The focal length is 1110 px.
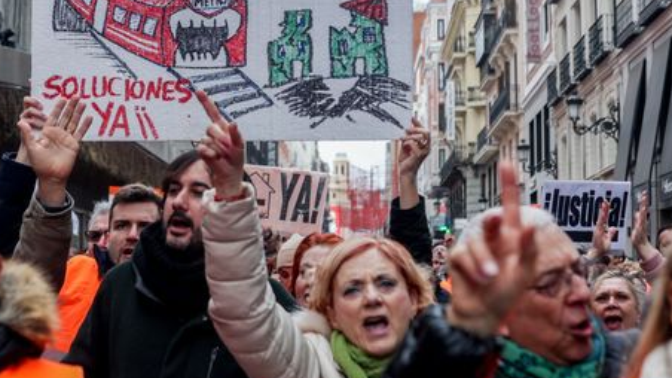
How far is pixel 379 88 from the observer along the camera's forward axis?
17.1 ft

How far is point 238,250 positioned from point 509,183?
1164 mm

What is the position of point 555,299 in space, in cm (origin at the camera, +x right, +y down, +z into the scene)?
(49, 26, 261)

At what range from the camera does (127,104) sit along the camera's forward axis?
207 inches

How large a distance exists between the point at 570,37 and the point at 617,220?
26.6 m

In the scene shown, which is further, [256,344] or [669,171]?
[669,171]

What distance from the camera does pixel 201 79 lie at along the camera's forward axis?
534cm

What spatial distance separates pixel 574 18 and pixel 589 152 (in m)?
4.26

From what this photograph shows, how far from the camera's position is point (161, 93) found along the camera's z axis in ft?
17.3

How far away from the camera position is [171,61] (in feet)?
17.3

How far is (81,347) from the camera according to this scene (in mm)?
3675

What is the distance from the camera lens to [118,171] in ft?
80.2

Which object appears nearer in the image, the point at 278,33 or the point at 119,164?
the point at 278,33

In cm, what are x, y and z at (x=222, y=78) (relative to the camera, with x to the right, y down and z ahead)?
(-55, -53, 535)

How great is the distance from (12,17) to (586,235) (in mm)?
15013

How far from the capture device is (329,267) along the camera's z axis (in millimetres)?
3267

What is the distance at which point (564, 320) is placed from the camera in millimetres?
2618

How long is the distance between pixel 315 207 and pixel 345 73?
3.65 m

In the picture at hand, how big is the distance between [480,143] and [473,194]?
5708 mm

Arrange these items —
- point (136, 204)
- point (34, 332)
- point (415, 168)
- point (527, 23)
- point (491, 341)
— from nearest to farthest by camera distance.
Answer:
point (491, 341) → point (34, 332) → point (415, 168) → point (136, 204) → point (527, 23)

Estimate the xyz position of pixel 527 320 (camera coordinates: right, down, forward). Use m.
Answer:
(0.43, 0.30, 2.61)

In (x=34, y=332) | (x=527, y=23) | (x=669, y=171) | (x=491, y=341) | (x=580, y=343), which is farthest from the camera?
(x=527, y=23)

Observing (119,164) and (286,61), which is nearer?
(286,61)
